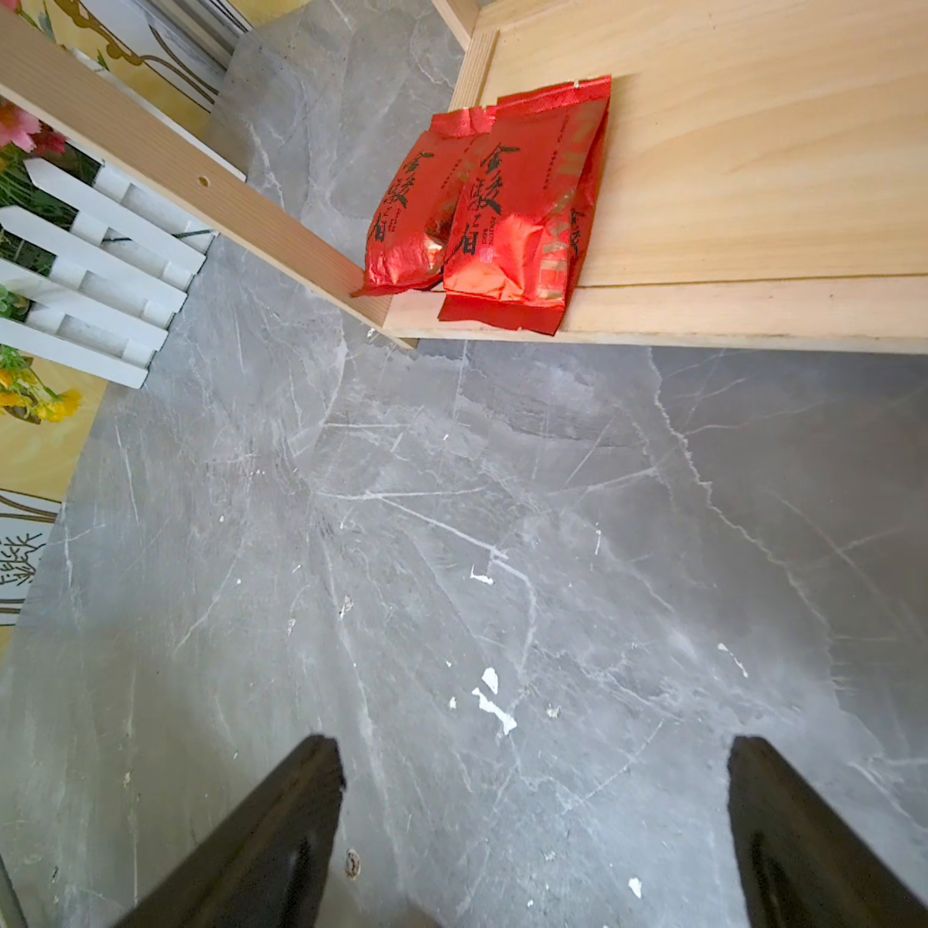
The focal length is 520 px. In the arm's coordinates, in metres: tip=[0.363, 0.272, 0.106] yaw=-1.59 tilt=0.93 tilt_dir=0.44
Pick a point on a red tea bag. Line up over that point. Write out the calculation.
Red tea bag: pixel (417, 207)
Going straight down, the gripper lands at: (679, 720)
Gap right in the image: about -0.085 m
Gap up in the image: about 0.198 m
Image right, in the arm's axes = (cos(yaw), sin(yaw)) = (cos(-1.59), sin(-1.59)) = (-0.019, -1.000)
Image up, in the arm's axes = (-sin(yaw), cos(yaw)) = (1.000, -0.019)
Move = gap right * image right + gap up * image up = -0.085 * (-0.019, -1.000) + 0.198 * (1.000, -0.019) = (0.200, 0.081) m
New position = tip + move = (0.363, 0.272) + (0.200, 0.081) = (0.563, 0.353) m
Length of the move = sqrt(0.200^2 + 0.081^2) = 0.216 m
Lined up before the move (within 0.02 m)? 0.216 >= 0.02, so no
